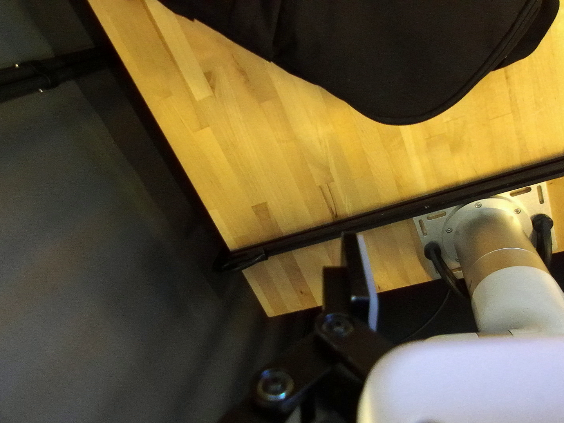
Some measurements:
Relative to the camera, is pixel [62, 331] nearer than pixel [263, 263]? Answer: Yep.
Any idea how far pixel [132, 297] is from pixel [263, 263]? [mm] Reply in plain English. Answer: The distance is about 219 millimetres.
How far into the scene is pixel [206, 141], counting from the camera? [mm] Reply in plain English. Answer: Roughly 626 millimetres from the viewpoint.
